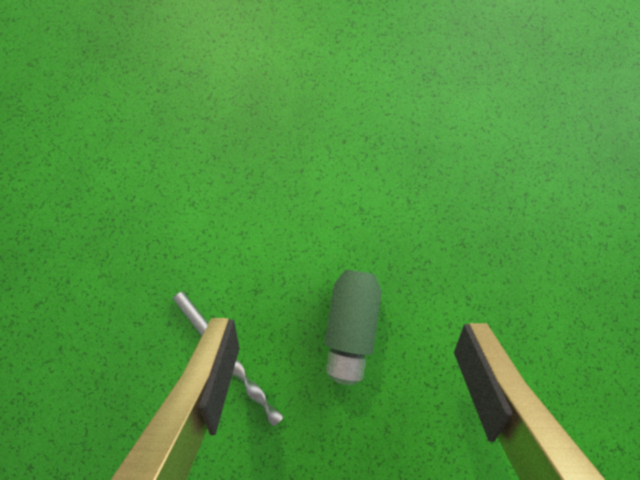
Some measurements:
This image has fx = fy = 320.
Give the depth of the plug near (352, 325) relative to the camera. Estimated at 5.3 in.
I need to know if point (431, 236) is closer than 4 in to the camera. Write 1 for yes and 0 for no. 0
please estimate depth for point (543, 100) I'd say 6.9 in.
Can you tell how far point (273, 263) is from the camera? Somewhere near 6.3 in.
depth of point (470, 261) Its depth is about 6.4 in.
